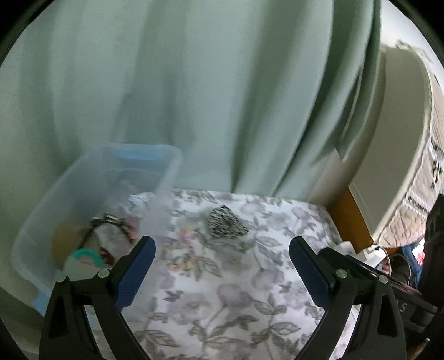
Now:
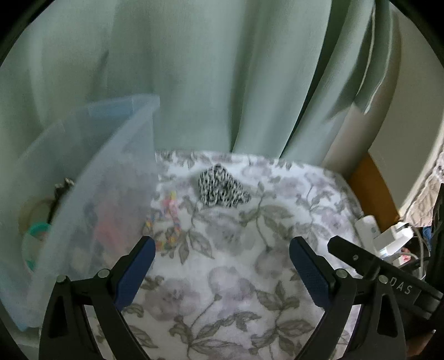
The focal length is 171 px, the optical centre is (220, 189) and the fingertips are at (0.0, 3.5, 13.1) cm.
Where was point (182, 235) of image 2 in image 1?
[196, 260]
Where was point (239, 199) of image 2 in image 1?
[240, 232]
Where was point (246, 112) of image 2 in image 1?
[247, 157]
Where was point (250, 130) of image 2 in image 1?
[250, 173]
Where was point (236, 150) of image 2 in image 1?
[236, 191]
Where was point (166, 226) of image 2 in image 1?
[183, 252]
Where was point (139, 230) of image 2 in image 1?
[159, 255]
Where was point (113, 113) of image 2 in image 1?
[139, 156]
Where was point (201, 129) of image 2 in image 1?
[208, 173]
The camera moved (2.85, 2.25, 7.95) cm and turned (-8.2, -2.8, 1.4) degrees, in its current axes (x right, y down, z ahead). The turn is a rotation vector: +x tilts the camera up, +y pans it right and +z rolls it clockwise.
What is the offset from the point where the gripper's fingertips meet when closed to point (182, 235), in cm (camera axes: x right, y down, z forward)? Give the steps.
Match in image 1: (196, 260)
Lens distortion: small
With the camera's turn undone = (196, 260) rotated by (8.2, 2.8, -1.4) degrees = (207, 233)
Shift in x = 207 - 182 = 25 px
Pixels from centre = 207 - 220 = -13 px
Depth = (focal length * move right - pixels from centre * move ahead) / shift = (171 * 2.85 - (-13) * 7.95) / 25 = (487.35 - (-103.35)) / 25 = 590.7 / 25 = 23.6 cm
Right of the camera ≈ -5.5 cm
Down from the camera ≈ 6.7 cm
Offset = (right, down, depth) - fingertips = (-5.5, 6.7, 23.6) - (0.0, 3.5, 13.1) = (-5.5, 3.2, 10.5) cm
Would the fingertips close on that exact spot? no
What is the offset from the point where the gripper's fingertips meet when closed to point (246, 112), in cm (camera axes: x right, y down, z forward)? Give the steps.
Match in image 1: (247, 157)
Lens distortion: too large to triangulate
Estimated depth ≈ 27.8 cm
Right of the camera ≈ 4.5 cm
Down from the camera ≈ -13.6 cm
Offset = (right, down, depth) - fingertips = (4.5, -13.6, 27.8) - (0.0, 3.5, 13.1) = (4.5, -17.1, 14.7) cm
Would the fingertips close on that exact spot? no
